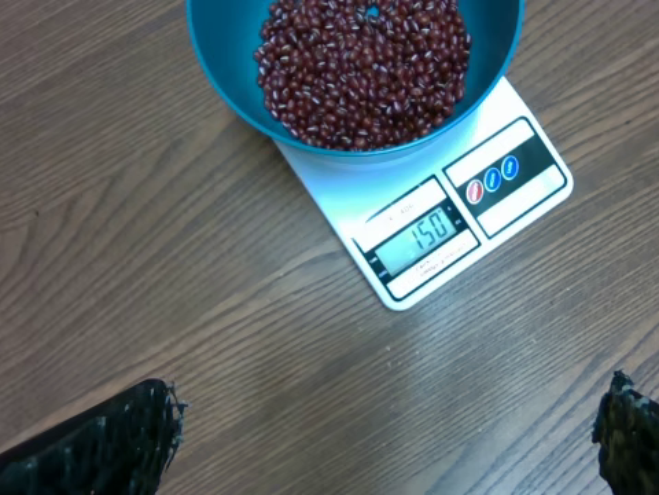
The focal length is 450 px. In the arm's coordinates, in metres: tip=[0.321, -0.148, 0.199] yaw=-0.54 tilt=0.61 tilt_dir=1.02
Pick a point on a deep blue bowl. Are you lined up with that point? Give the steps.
Deep blue bowl: at (227, 21)
Where the gripper would land if it went straight down: (387, 346)
Gap right in the picture ~ -0.091 m
Gap up in the picture ~ 0.180 m
Picture right, in the arm's axes = (cos(yaw), sin(yaw)) = (cos(-0.54), sin(-0.54)) = (0.858, -0.514)
Picture up, in the arm's axes = (-sin(yaw), cos(yaw)) = (0.514, 0.858)
Move = gap right * picture right + gap up * picture up = -0.091 * (0.858, -0.514) + 0.180 * (0.514, 0.858) = (0.014, 0.201) m
Target = tip + move = (0.321, -0.148) + (0.014, 0.201) = (0.335, 0.053) m
Distance to move = sqrt(0.014**2 + 0.201**2) = 0.201 m
Lined up (within 0.02 m)? 0.201 >= 0.02, so no
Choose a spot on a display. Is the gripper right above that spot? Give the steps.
Display: at (431, 231)
Where the gripper would land if it went straight down: (387, 346)
Gap right in the picture ~ 0.027 m
Gap up in the picture ~ 0.075 m
Picture right, in the arm's axes = (cos(yaw), sin(yaw)) = (cos(-0.54), sin(-0.54)) = (0.858, -0.514)
Picture up, in the arm's axes = (-sin(yaw), cos(yaw)) = (0.514, 0.858)
Move = gap right * picture right + gap up * picture up = 0.027 * (0.858, -0.514) + 0.075 * (0.514, 0.858) = (0.062, 0.050) m
Target = tip + move = (0.321, -0.148) + (0.062, 0.050) = (0.383, -0.098) m
Distance to move = sqrt(0.062**2 + 0.050**2) = 0.080 m
Lined up (within 0.02 m)? 0.080 >= 0.02, so no
